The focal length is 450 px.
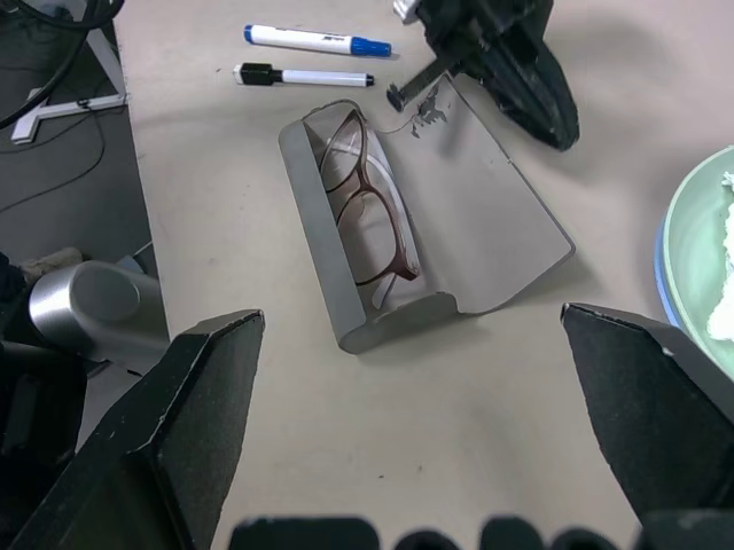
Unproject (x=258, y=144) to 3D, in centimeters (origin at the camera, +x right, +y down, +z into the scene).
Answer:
(-7.1, -9.2, 31.4)

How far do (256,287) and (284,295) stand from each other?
18 millimetres

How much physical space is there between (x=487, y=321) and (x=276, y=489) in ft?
0.416

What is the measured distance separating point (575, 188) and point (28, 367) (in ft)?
1.244

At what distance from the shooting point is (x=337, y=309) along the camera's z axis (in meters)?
0.218

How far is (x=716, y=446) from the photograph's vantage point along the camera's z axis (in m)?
0.063

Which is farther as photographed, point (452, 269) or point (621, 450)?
point (452, 269)

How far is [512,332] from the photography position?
0.223 meters

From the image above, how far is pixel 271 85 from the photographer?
13.74 inches

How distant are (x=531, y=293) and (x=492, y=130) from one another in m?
0.125

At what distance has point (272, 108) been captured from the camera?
335 mm

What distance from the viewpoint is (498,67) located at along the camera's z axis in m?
0.229

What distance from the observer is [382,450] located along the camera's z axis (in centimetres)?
20.1

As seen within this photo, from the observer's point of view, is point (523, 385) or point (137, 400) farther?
point (523, 385)

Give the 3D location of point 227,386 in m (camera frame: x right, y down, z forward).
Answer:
(-0.024, 0.020, 0.081)

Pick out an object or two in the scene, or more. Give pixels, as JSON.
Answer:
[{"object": "glasses", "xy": [365, 211]}]

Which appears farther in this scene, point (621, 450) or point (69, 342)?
point (69, 342)

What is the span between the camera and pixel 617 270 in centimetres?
23.6
